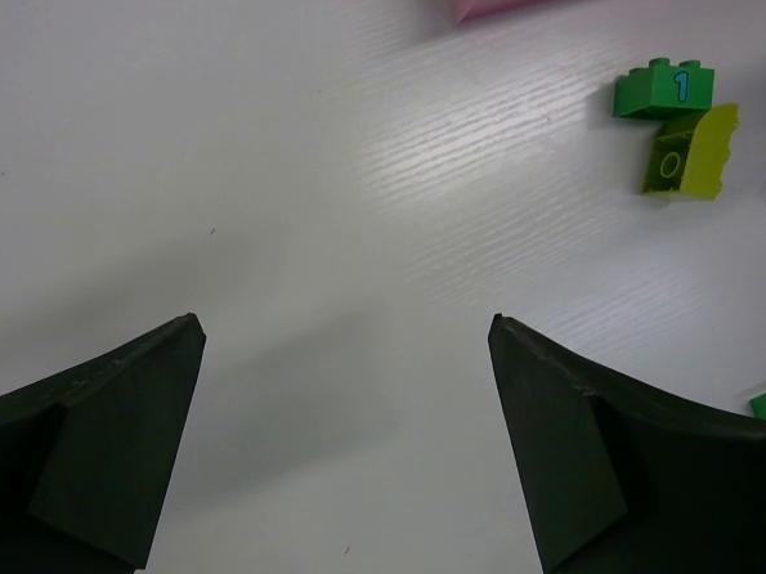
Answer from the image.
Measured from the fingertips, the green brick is 0.20 m away.
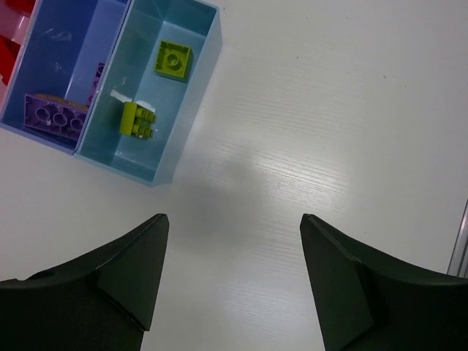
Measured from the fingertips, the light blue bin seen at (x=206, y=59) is 0.19 m away.
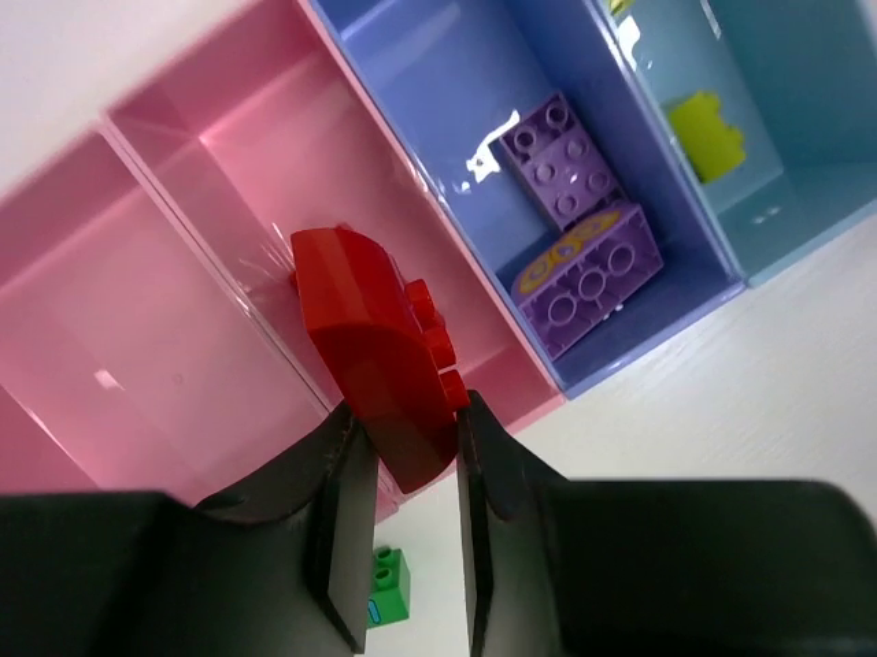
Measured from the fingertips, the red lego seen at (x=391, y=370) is 0.05 m away.
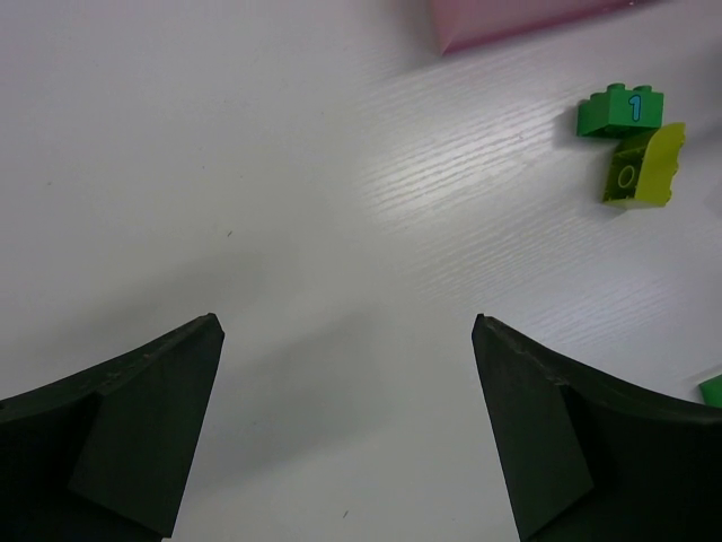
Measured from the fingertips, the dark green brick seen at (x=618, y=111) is 0.20 m away.
